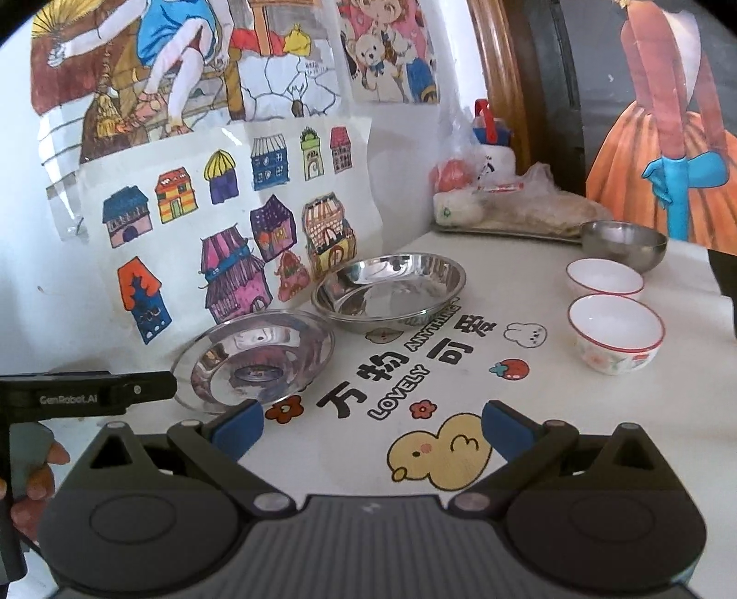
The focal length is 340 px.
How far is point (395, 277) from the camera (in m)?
0.404
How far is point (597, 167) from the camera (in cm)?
66.1
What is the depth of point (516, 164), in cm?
60.2
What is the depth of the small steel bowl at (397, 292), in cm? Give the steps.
Physical size ≈ 15.4 cm
Opposite edges: (312, 299), (464, 286)
Size in pixels = √((464 - 312)² + (299 - 286)²) = 153 px
Distance from the camera = focal length · physical size / size in pixels = 340 · 15.4 / 153 = 34.2 cm
